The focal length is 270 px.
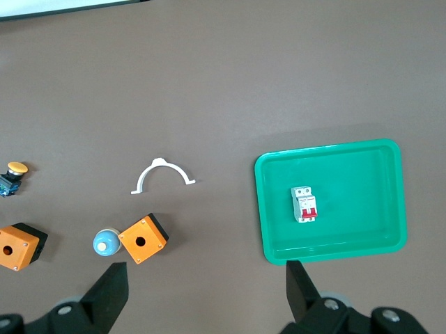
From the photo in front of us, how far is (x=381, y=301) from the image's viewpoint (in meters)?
0.65

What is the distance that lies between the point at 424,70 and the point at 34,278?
3.459 feet

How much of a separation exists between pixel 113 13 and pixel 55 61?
6.87 inches

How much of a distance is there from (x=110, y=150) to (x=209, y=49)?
0.33m

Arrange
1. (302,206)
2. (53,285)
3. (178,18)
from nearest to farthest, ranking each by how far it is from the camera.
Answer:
(302,206)
(178,18)
(53,285)

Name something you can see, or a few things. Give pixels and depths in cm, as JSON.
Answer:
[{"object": "tray floor", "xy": [362, 181], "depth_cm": 62.9}]

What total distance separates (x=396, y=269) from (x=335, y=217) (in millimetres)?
199

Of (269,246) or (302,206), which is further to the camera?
(269,246)

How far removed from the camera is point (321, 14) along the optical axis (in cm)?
60.7

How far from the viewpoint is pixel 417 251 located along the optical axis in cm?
63.9

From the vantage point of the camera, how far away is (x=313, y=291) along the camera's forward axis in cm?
11.7

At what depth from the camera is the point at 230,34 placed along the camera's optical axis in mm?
614

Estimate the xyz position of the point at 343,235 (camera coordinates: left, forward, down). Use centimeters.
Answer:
(-28.2, 63.8, 16.1)

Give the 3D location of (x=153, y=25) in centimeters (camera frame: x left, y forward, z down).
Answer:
(16.3, 61.5, -32.7)

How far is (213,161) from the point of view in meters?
0.63

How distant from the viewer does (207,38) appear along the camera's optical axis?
615mm

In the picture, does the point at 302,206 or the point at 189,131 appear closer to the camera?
the point at 302,206

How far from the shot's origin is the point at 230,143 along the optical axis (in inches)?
24.81
